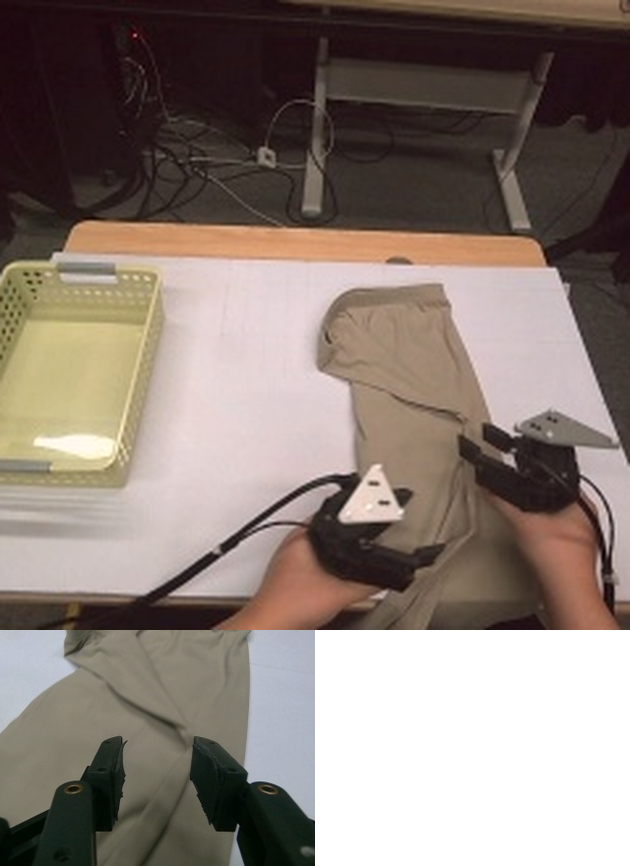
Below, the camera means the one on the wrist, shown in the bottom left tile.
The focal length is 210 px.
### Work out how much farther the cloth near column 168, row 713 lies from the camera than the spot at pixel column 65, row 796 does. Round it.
13cm

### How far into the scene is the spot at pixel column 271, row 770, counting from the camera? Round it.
16cm

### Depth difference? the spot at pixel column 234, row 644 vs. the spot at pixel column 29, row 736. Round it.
9cm

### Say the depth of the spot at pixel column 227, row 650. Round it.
26cm

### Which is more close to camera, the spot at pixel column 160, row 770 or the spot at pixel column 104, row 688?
the spot at pixel column 160, row 770

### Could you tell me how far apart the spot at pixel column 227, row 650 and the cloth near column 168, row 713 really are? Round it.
13cm

